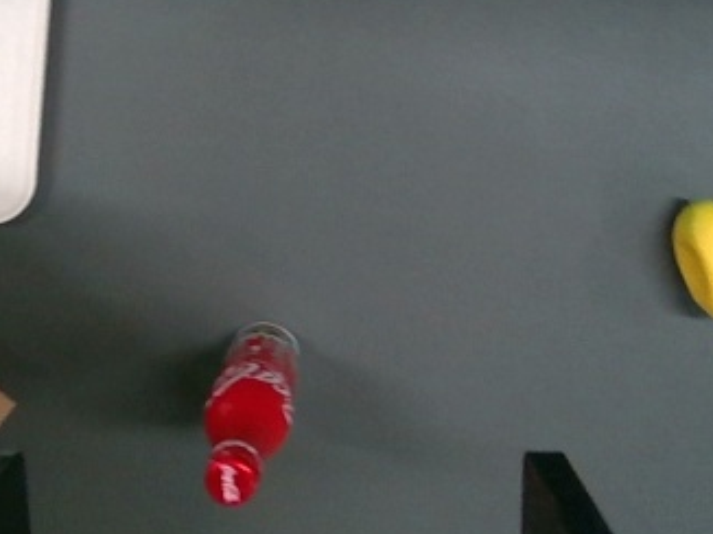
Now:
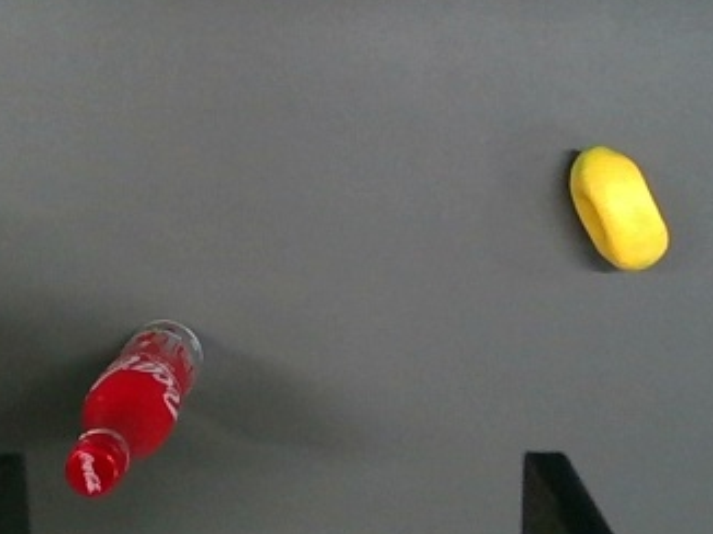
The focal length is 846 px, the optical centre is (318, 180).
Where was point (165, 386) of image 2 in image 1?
[283, 397]
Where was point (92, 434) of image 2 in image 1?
[229, 446]
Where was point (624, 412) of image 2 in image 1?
[695, 451]
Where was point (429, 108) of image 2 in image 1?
[546, 145]
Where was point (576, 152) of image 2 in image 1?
[683, 201]
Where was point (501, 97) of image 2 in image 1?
[617, 141]
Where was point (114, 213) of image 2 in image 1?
[229, 216]
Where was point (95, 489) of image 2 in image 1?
[233, 499]
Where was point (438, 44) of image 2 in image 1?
[562, 84]
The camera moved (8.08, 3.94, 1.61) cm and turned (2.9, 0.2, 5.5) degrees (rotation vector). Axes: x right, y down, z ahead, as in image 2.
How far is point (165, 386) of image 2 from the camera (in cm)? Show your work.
In image 1: (283, 397)
Lens distortion: small
With the camera's turn undone = (283, 397) rotated by (-2.9, -0.2, -5.5) degrees = (303, 446)
Shift in x = 303 - 165 = 138 px
Pixels from centre = 303 - 318 = -15 px
Depth = (focal length * move right - pixels from centre * move ahead) / shift = (846 * 8.08 - (-15) * 1.61) / 138 = (6835.68 - (-24.15)) / 138 = 6859.83 / 138 = 49.7 cm
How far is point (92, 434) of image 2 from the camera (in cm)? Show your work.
In image 1: (229, 446)
Lens distortion: small
With the camera's turn undone = (229, 446) rotated by (-2.9, -0.2, -5.5) degrees = (253, 502)
Shift in x = 253 - 92 = 161 px
Pixels from centre = 253 - 318 = -65 px
Depth = (focal length * move right - pixels from centre * move ahead) / shift = (846 * 8.08 - (-65) * 1.61) / 161 = (6835.68 - (-104.65)) / 161 = 6940.33 / 161 = 43.1 cm
